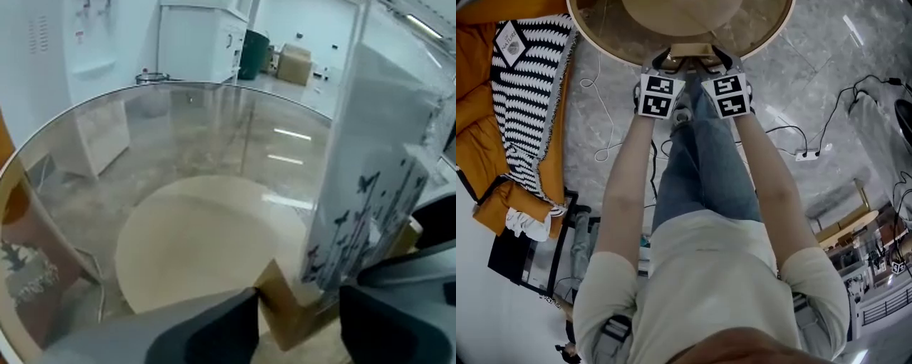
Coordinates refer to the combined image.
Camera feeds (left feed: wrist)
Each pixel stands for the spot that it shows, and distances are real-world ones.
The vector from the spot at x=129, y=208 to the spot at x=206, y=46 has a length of 52.5 inches.
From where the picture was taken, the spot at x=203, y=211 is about 18.8 inches away.
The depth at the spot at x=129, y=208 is 18.1 inches.
